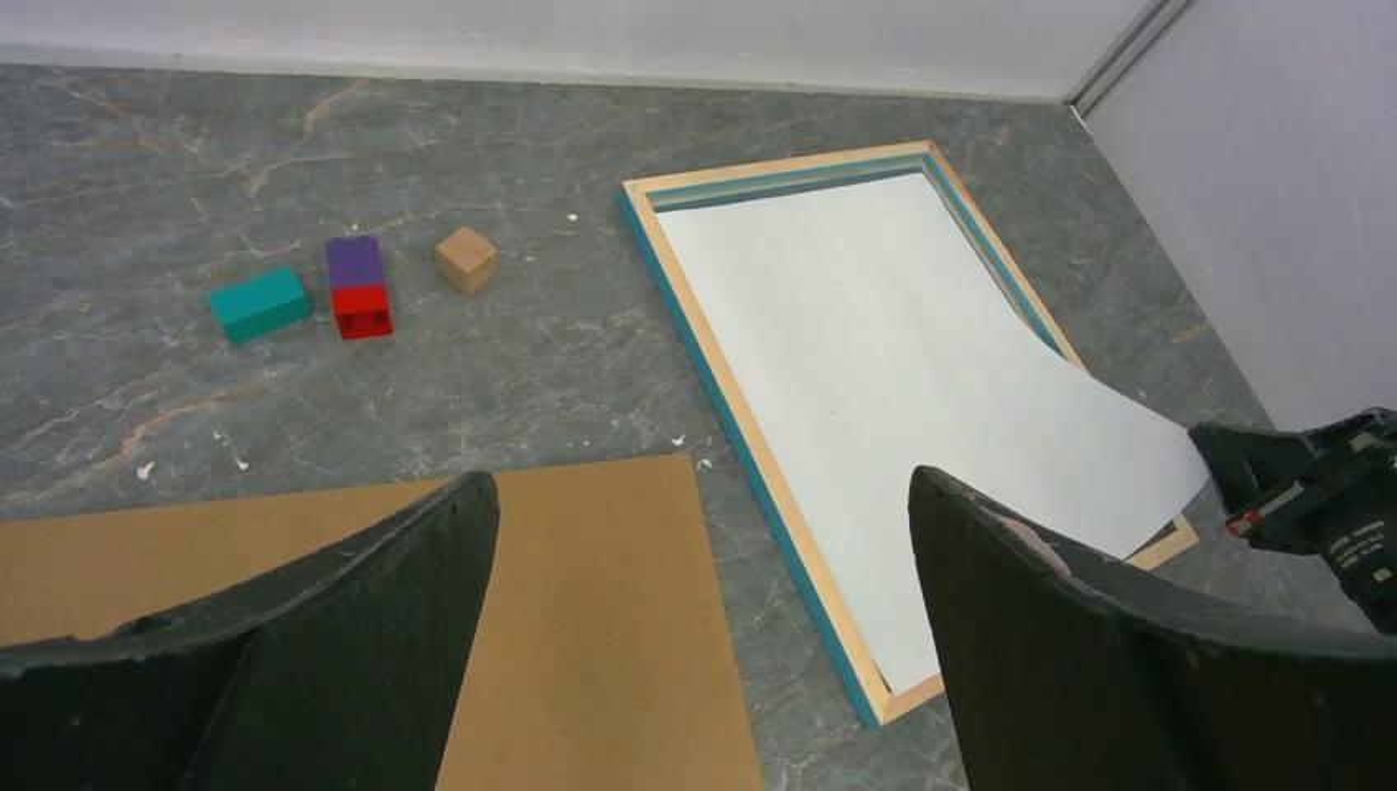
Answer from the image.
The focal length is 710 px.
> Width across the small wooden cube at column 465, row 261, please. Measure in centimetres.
approximately 3.9 centimetres
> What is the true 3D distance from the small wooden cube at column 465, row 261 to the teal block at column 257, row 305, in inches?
approximately 5.0 inches
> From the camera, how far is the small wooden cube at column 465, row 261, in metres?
approximately 0.484 metres
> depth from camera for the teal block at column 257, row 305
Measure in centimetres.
approximately 43.5 centimetres
